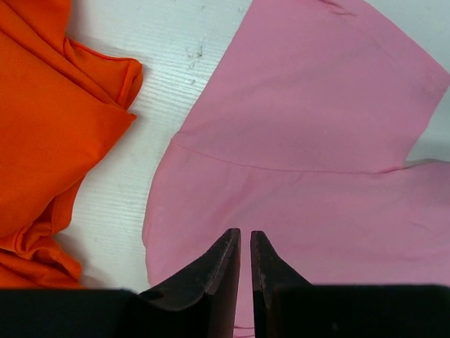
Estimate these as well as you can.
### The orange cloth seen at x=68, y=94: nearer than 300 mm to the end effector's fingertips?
Yes

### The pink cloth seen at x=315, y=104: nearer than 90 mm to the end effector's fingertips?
No

